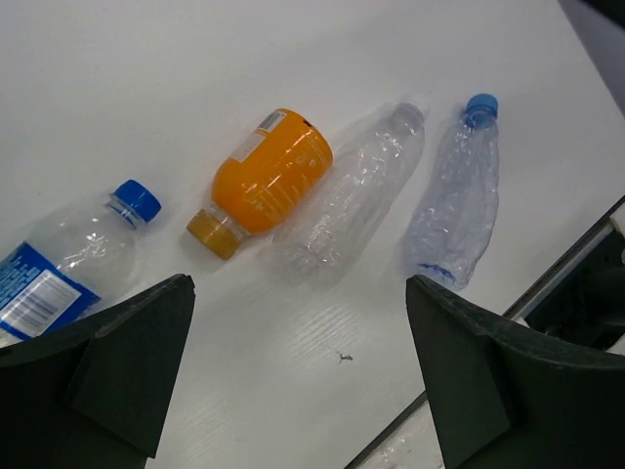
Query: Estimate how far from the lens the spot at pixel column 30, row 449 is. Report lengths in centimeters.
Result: 6.9 cm
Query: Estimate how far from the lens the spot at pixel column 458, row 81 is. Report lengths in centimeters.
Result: 42.9 cm
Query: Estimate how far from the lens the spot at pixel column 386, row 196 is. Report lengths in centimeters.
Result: 36.9 cm
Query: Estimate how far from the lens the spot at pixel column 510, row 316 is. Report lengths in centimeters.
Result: 40.1 cm
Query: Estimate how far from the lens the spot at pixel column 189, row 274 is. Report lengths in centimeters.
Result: 29.4 cm
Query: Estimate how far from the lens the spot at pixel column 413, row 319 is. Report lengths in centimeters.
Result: 14.2 cm
